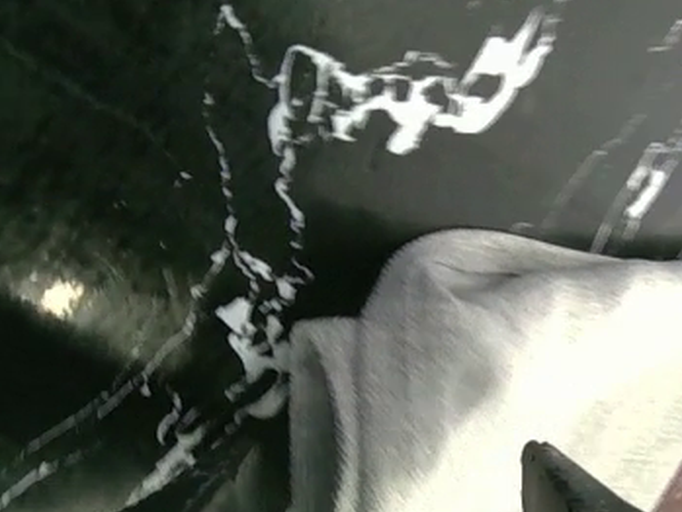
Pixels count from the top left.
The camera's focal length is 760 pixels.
| the cloth at (x=493, y=342) L/R of the gripper | right |
| the cloth at (x=493, y=342) forward offset from fingertips along the approach axis (cm) | 2.9 |
